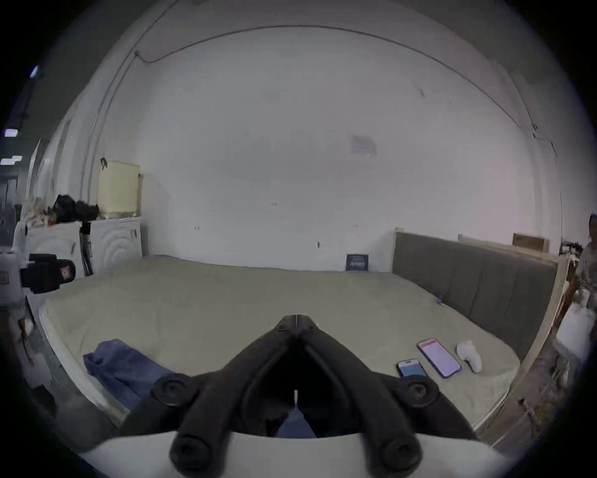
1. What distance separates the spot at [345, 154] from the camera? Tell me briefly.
About 48.0 inches from the camera.
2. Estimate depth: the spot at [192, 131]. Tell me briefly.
About 46.3 inches from the camera.
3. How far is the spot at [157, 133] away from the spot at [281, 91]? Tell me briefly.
Looks like 49.7 inches.
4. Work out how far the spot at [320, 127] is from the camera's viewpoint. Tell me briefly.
Somewhere near 46.9 inches.
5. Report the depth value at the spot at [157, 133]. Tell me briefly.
Around 45.9 inches.
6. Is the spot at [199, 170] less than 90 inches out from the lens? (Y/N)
Y.
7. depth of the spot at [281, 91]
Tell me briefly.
Around 44.9 inches.
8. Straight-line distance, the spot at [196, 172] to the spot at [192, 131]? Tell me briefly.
Just about 15.9 inches.
